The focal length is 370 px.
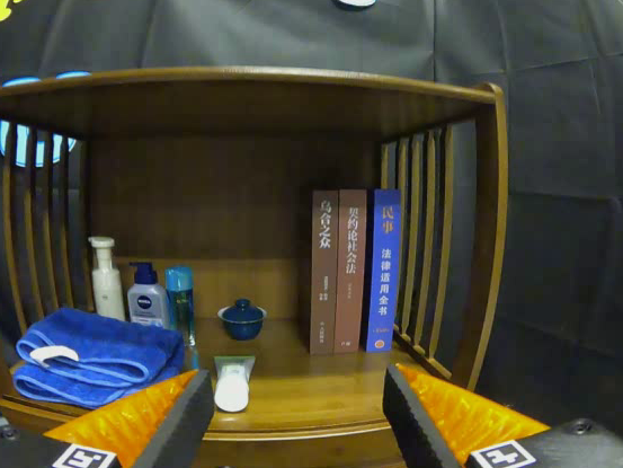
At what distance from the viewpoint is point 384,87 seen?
11.35 inches

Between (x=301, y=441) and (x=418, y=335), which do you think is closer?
(x=301, y=441)

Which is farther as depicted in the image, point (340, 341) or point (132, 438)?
point (340, 341)

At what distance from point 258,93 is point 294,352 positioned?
0.388 m

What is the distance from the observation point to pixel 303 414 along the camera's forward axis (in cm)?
34.5

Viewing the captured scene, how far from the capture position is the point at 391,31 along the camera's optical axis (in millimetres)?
960

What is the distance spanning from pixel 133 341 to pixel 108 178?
34.2cm

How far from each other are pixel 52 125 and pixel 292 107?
318 millimetres

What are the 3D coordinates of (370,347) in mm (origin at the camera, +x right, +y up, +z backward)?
(83, -185, -496)

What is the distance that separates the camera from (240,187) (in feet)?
1.961

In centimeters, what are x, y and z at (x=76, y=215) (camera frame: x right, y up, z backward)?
(-38.9, 3.0, -52.3)

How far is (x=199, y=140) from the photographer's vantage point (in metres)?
0.574

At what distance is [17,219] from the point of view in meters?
0.362

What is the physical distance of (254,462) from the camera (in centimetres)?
30.5

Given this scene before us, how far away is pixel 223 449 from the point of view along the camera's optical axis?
11.64 inches

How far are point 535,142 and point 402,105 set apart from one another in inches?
24.82

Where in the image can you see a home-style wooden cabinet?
(234, 430)

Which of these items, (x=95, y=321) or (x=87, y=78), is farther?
(x=95, y=321)
